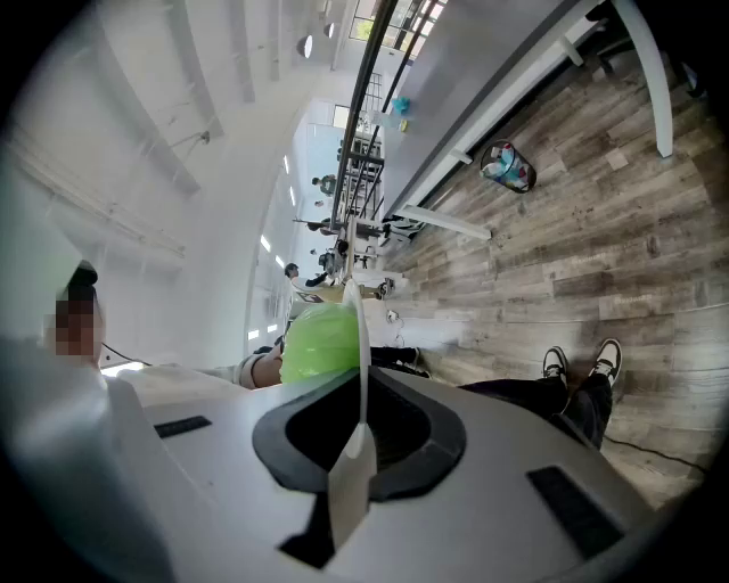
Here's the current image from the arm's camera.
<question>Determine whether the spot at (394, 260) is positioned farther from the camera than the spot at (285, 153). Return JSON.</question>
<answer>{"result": false}</answer>
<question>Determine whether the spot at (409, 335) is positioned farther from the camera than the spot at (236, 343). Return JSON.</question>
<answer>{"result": false}</answer>
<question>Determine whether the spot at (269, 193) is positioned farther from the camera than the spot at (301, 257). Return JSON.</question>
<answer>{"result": false}</answer>
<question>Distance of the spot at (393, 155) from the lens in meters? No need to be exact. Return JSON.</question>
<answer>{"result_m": 0.7}</answer>
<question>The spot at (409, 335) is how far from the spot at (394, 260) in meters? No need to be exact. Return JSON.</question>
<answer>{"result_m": 1.1}</answer>
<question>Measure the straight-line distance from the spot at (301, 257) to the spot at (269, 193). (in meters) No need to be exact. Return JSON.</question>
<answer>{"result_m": 1.8}</answer>
